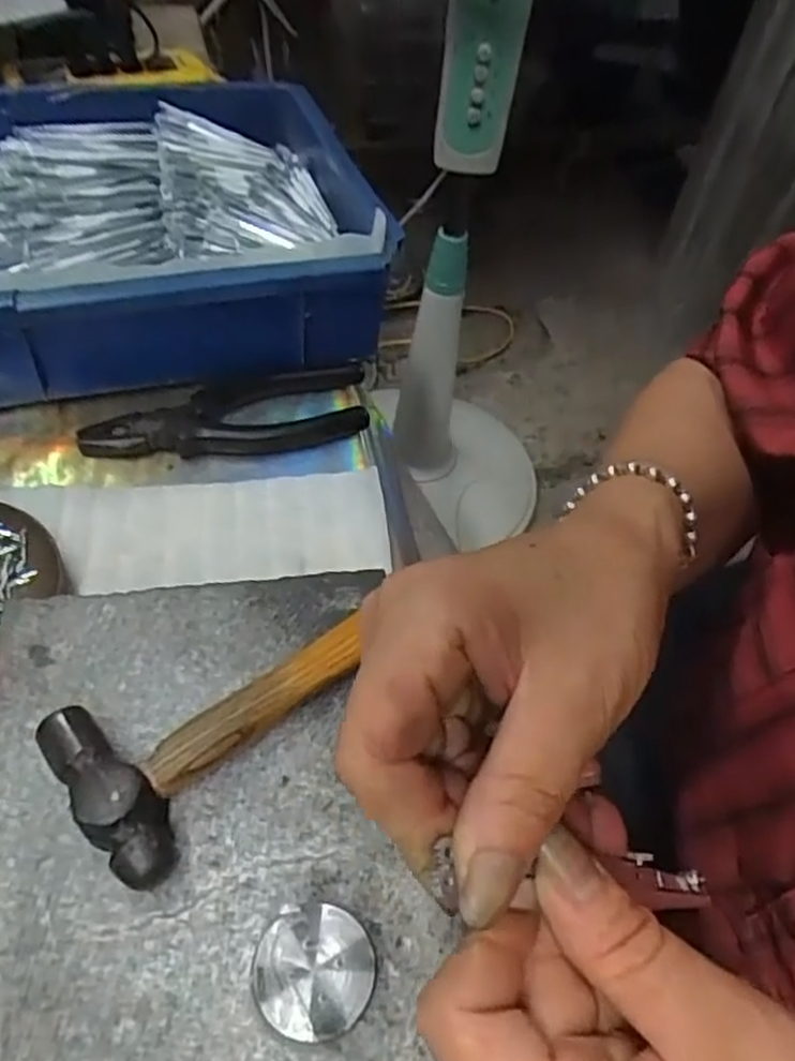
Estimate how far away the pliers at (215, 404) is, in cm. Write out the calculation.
Opposite edges: (77, 445), (363, 406)
Actual span parallel to the image plane: about 16.7 cm
Span in the image = sqrt((363 - 77)^2 + (445 - 406)^2) = 289 px
Focal length: about 750 px
Depth = focal length * actual span / span in the image = 750 * 16.7 / 289 = 43.3 cm
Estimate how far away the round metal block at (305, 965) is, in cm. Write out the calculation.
Opposite edges: (314, 902), (313, 1044)
Actual span parallel to the image plane: about 4.1 cm
Span in the image = sqrt((314 - 313)^2 + (1044 - 902)^2) = 142 px
Depth = focal length * actual span / span in the image = 750 * 4.1 / 142 = 21.7 cm
